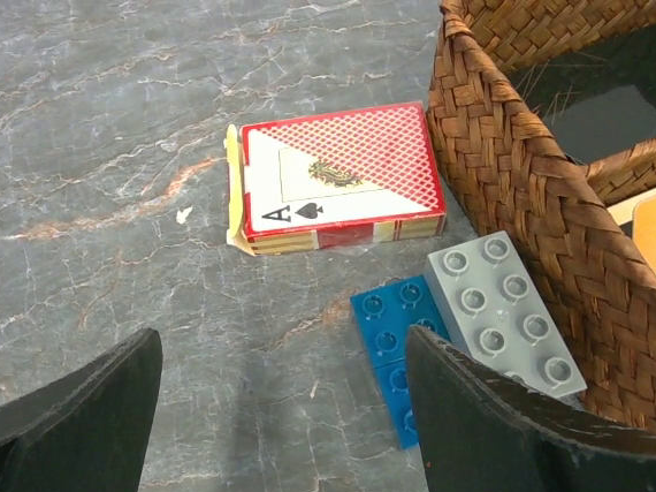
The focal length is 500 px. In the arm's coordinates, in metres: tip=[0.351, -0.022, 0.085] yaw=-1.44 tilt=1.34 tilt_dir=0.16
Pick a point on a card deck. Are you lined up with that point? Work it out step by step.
Card deck: at (334, 179)
Where the gripper would land if it went straight down: (307, 395)
Offset right in the picture ≈ 0.018 m
Offset up in the picture ≈ 0.093 m
Picture right, in the arm's axes = (cos(yaw), sin(yaw)) = (cos(-1.44), sin(-1.44)) = (0.130, -0.991)
Picture up, in the arm's axes = (-sin(yaw), cos(yaw)) = (0.991, 0.130)
Move = offset right × picture right + offset up × picture up = 0.018 × (0.130, -0.991) + 0.093 × (0.991, 0.130) = (0.095, -0.006) m
Goal = tip + move = (0.351, -0.022) + (0.095, -0.006) = (0.446, -0.028) m
Distance to move = √(0.095² + (-0.006)²) = 0.095 m
Lined up (within 0.02 m)? 0.095 ≥ 0.02, so no
